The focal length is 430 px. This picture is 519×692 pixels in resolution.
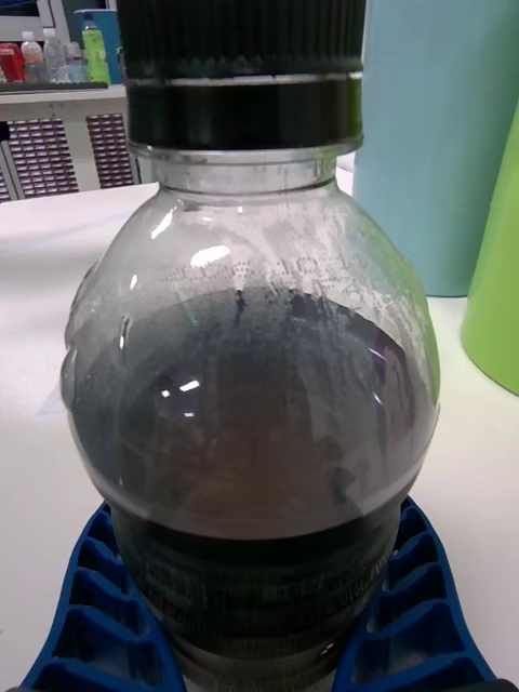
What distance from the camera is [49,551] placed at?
182mm

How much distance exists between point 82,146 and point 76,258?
3.651ft

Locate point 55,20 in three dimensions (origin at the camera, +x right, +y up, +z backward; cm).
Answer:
(-135.8, 224.5, -286.5)

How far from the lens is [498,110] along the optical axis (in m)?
0.277

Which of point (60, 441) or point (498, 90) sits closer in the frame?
point (60, 441)

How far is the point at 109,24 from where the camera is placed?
1.444 meters

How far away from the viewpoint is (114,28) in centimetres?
145.2

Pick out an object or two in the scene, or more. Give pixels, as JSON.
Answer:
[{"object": "bottle", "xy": [254, 411]}]

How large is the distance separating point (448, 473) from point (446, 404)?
54 millimetres

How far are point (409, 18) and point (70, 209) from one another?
20.01 inches

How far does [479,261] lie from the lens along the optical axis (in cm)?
27.9

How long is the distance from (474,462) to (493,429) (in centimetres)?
3.1

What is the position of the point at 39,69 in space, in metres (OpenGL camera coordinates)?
(-0.680, 0.883, -1.325)

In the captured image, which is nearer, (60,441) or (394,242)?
(60,441)

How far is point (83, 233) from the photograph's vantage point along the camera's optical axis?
0.531 m

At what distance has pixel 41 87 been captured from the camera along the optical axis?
121.2 centimetres

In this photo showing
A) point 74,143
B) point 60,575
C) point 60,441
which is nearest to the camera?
point 60,575

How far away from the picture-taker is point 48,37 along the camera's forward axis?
2.901 m
